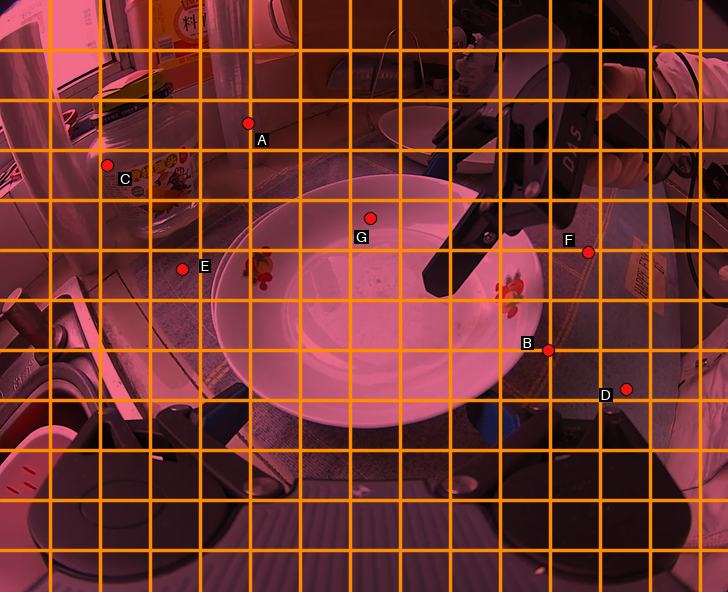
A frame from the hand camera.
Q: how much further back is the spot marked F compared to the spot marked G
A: Approx. 0.052m.
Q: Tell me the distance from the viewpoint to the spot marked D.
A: Approx. 0.185m.
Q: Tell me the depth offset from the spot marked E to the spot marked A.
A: Approx. 0.080m.
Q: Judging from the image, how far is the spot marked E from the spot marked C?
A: Approx. 0.117m.
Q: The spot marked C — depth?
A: Approx. 0.205m.
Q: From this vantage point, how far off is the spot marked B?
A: Approx. 0.208m.
